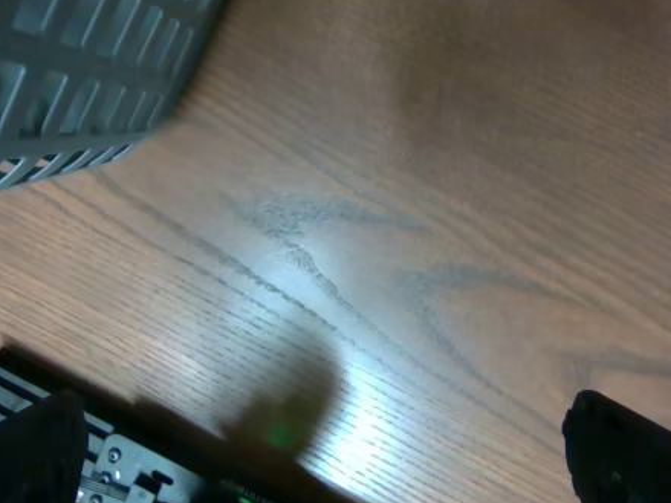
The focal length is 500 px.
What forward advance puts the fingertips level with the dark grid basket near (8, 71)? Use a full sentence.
Looking down the gripper's axis, the fingertips are behind the dark grid basket near (8, 71) by 0.090 m.
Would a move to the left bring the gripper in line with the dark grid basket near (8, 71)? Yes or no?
yes
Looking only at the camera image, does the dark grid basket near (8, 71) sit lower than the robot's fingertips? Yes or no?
No.
